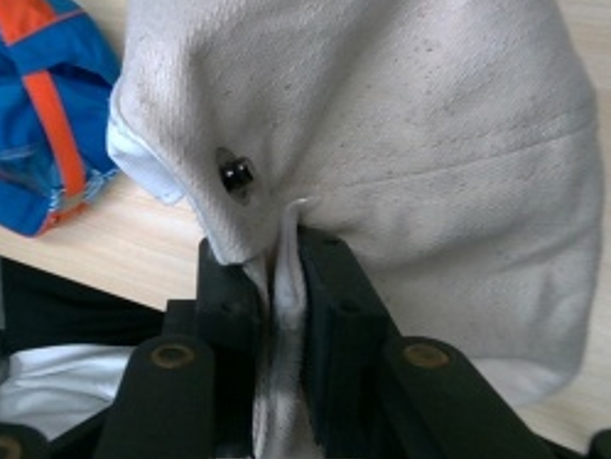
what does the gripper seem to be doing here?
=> it seems to be pinching a fabric item by its edge, maybe to pick it up or move it.
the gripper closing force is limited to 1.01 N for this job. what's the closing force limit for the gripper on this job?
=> the closing force is limited to 1.01 N.
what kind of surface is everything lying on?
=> it looks like a pale, light wood surface.
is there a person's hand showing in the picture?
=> no, there isn't
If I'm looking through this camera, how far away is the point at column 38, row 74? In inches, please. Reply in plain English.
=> About 11.5 inches from the camera.
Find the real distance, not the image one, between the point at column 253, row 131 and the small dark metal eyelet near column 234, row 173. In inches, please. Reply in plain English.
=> It's about 0.5 inches.
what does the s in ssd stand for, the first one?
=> solid, as in solid state drive
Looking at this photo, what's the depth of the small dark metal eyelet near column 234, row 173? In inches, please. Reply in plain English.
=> Approximately 3.6 inches.
